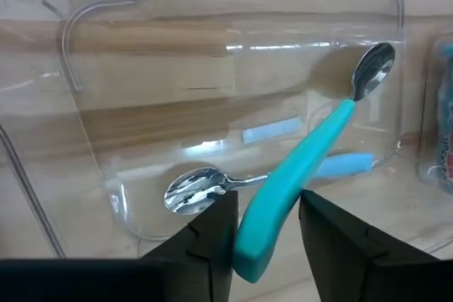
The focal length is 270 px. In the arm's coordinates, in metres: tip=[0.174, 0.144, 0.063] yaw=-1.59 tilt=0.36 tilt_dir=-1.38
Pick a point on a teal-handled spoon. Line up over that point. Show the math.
Teal-handled spoon: at (311, 151)
Where the gripper would land: (220, 152)
Gap right in the image: about 0.017 m
Gap up in the image: about 0.019 m
Image right, in the arm's axes = (cos(yaw), sin(yaw)) = (cos(-1.59), sin(-1.59)) = (-0.019, -1.000)
Image up, in the arm's axes = (-sin(yaw), cos(yaw)) = (1.000, -0.019)
Move = gap right * image right + gap up * image up = 0.017 * (-0.019, -1.000) + 0.019 * (1.000, -0.019) = (0.019, -0.017) m
Target = tip + move = (0.174, 0.144) + (0.019, -0.017) = (0.193, 0.127) m
Distance to move = sqrt(0.019^2 + (-0.017)^2) = 0.025 m
Already lined up (within 0.02 m)? 0.025 >= 0.02, so no
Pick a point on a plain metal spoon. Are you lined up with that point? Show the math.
Plain metal spoon: at (195, 186)
Where the gripper would land: (220, 152)
Gap right in the image: about -0.020 m
Gap up in the image: about -0.015 m
Image right, in the arm's axes = (cos(yaw), sin(yaw)) = (cos(-1.59), sin(-1.59)) = (-0.019, -1.000)
Image up, in the arm's axes = (-sin(yaw), cos(yaw)) = (1.000, -0.019)
Move = gap right * image right + gap up * image up = -0.020 * (-0.019, -1.000) + (-0.015) * (1.000, -0.019) = (-0.015, 0.020) m
Target = tip + move = (0.174, 0.144) + (-0.015, 0.020) = (0.159, 0.164) m
Distance to move = sqrt((-0.015)^2 + 0.020^2) = 0.025 m
Lined up (within 0.02 m)? 0.025 >= 0.02, so no
